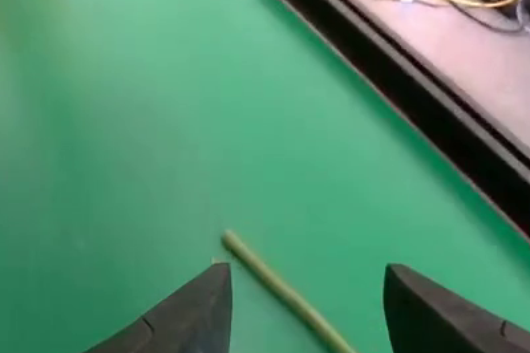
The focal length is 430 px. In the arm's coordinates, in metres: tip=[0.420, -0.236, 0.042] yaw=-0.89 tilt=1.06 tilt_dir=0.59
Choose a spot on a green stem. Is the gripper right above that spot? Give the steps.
Green stem: at (310, 315)
Where the gripper would land: (280, 347)
Offset right in the picture ≈ 0.010 m
Offset up in the picture ≈ 0.011 m
Picture right, in the arm's axes = (cos(yaw), sin(yaw)) = (cos(-0.89), sin(-0.89)) = (0.629, -0.777)
Picture up, in the arm's axes = (-sin(yaw), cos(yaw)) = (0.777, 0.629)
Move = offset right × picture right + offset up × picture up = 0.010 × (0.629, -0.777) + 0.011 × (0.777, 0.629) = (0.015, -0.001) m
Goal = tip + move = (0.420, -0.236) + (0.015, -0.001) = (0.435, -0.237) m
Length of the move = √(0.015² + (-0.001)²) = 0.015 m
Lined up (within 0.02 m)? 0.015 < 0.02, so yes
